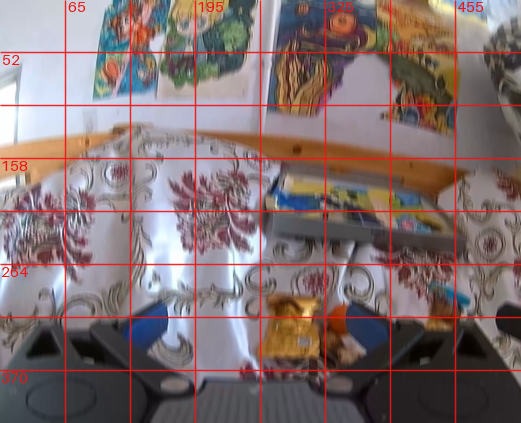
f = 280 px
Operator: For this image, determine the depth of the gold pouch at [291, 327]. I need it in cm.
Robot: 28.2 centimeters
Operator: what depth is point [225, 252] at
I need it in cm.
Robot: 36.9 centimeters
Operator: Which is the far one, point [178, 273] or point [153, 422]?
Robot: point [178, 273]
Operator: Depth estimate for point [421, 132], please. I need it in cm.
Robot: 65.2 centimeters
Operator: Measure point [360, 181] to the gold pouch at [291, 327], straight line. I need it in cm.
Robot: 45.9 centimeters
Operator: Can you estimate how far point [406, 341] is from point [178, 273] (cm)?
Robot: 27.8 centimeters
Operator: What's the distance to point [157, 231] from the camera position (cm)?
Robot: 32.4 centimeters
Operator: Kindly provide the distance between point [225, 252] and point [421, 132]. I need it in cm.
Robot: 62.7 centimeters
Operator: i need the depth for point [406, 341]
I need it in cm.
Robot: 7.3 centimeters
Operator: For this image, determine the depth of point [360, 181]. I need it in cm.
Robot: 64.1 centimeters
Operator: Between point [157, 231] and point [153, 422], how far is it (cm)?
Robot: 30.2 centimeters
